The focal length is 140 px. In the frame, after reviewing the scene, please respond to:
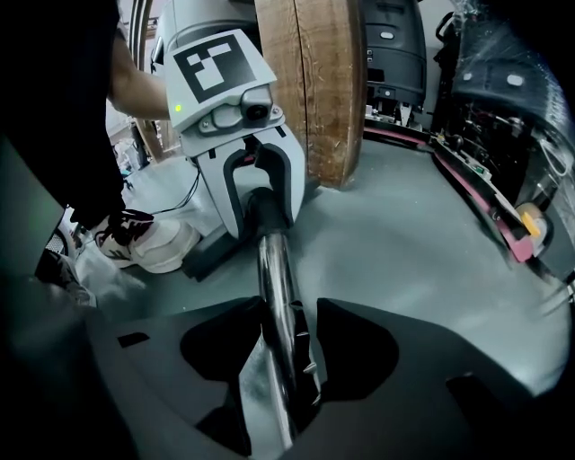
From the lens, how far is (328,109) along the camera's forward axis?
0.546 ft

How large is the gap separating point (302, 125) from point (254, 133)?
14.2 cm

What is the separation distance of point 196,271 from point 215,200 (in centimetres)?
9.8

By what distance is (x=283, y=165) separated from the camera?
136 mm

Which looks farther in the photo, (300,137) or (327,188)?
(327,188)

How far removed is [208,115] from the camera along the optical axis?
0.088 m

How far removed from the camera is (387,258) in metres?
0.160

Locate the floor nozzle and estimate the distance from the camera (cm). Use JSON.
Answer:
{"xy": [202, 257], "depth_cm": 14.6}

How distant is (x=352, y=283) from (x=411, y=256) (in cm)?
10.5

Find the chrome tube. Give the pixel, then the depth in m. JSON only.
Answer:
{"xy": [279, 296], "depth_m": 0.095}

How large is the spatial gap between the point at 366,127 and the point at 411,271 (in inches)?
26.12

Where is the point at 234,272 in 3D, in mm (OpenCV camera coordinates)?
(-73, 55, 170)

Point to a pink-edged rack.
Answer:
(485, 202)

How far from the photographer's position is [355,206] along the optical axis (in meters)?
0.231

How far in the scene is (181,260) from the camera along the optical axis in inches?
6.86

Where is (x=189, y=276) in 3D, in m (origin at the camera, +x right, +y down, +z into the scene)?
(-0.129, 0.058, 0.146)

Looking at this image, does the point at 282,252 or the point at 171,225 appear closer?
the point at 282,252

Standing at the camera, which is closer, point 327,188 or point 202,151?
point 202,151

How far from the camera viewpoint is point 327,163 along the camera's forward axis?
235mm

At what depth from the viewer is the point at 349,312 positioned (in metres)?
0.064
